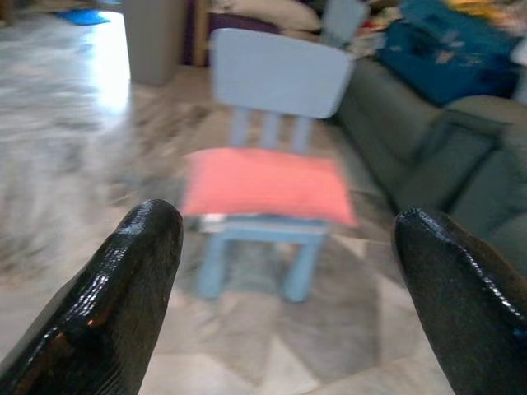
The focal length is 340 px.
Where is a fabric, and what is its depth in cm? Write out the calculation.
Location: (231, 180)
Endpoints: (190, 179), (346, 190)
Size in pixels = √((346 − 190)² + (190 − 179)²) = 156 px
True size ≈ 41.1 cm
Depth = focal length × true size / size in pixels = 340 × 41.1 / 156 = 89.6 cm
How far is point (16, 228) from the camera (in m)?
1.017
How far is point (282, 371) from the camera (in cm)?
85.9
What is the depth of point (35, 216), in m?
1.064
